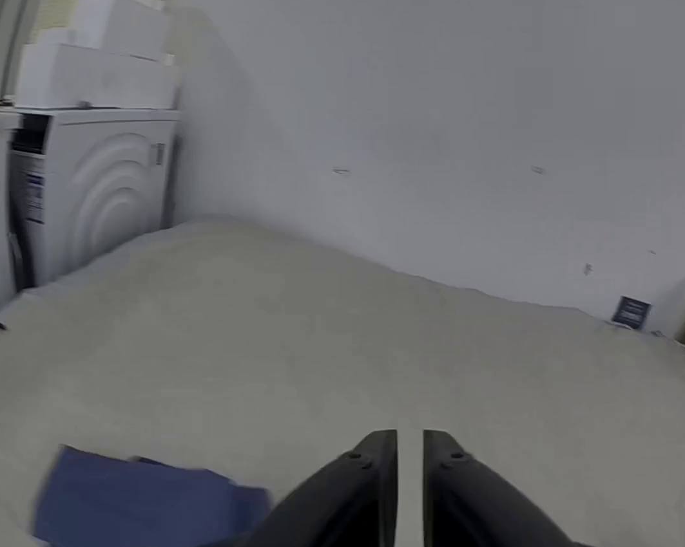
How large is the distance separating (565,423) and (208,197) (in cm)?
132.5

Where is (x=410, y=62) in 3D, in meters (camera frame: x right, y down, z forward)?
(0.197, -0.693, 1.056)

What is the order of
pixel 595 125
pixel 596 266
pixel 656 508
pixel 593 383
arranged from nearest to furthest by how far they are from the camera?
pixel 656 508 < pixel 593 383 < pixel 595 125 < pixel 596 266

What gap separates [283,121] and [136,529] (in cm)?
119.7

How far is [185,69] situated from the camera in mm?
1173

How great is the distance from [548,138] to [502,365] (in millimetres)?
818

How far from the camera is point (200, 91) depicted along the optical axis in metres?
1.196

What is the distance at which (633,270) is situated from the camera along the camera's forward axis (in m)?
1.141

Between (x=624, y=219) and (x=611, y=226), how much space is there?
0.207ft

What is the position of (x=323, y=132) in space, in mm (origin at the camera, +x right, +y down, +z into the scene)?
(-76, -472, 1181)

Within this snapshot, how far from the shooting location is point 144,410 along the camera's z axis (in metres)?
0.437

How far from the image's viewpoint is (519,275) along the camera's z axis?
1230 mm

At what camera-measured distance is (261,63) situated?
113.2 centimetres

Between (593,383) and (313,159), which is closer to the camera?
(593,383)

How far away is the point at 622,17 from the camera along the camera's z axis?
32.81 inches

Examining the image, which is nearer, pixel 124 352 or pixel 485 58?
pixel 124 352

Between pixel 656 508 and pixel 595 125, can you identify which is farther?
pixel 595 125

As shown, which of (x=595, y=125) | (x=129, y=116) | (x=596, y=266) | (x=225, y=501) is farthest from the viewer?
(x=596, y=266)

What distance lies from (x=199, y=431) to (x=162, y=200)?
996 millimetres

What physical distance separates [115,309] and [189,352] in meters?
0.191

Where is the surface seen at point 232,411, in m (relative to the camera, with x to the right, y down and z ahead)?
(-0.159, 0.191, 0.483)

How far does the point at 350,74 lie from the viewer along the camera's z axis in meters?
1.101

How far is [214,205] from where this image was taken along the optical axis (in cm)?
132.7
